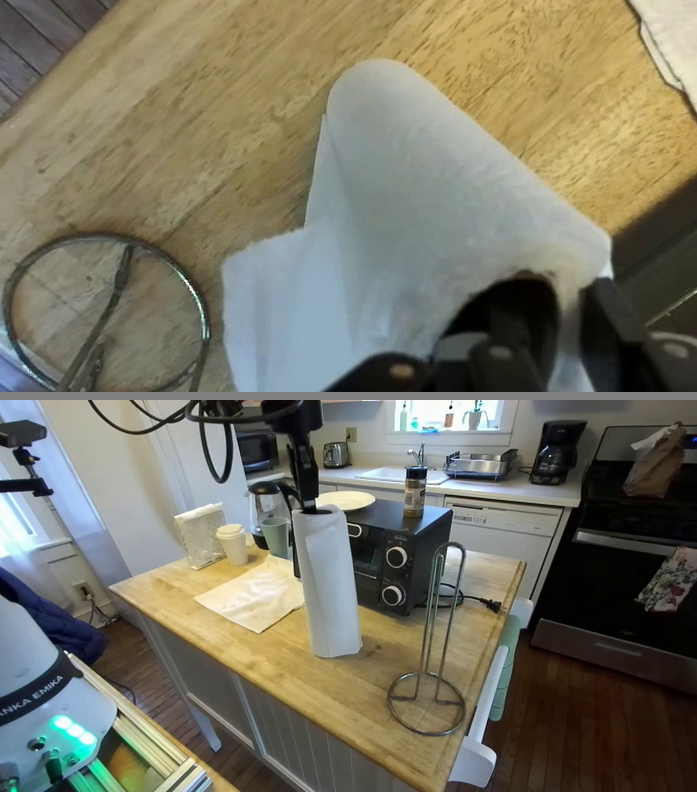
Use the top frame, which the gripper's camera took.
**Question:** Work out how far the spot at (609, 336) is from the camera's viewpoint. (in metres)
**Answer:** 0.14

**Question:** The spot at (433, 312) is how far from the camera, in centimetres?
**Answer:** 17

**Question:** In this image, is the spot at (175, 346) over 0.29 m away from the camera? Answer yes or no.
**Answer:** Yes

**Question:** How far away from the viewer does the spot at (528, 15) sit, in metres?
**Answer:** 0.40

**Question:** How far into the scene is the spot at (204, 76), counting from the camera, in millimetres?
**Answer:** 414

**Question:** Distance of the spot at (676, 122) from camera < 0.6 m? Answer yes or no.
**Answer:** Yes

